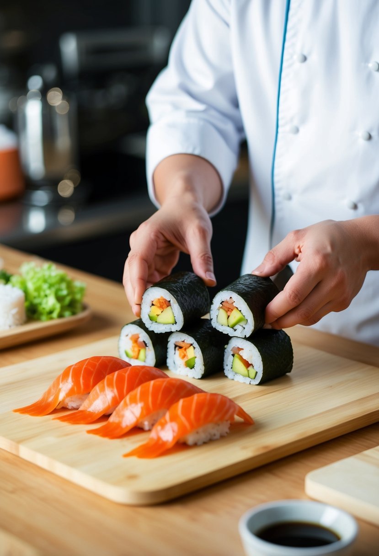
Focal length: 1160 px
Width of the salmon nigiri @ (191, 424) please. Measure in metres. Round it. ~0.03 m.
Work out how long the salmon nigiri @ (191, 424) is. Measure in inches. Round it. ~3 in.
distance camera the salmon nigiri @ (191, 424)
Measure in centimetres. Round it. ~82 cm.
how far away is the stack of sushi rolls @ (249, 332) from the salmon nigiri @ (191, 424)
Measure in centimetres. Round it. ~14 cm.
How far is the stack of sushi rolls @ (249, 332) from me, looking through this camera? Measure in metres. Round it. ~0.94 m.
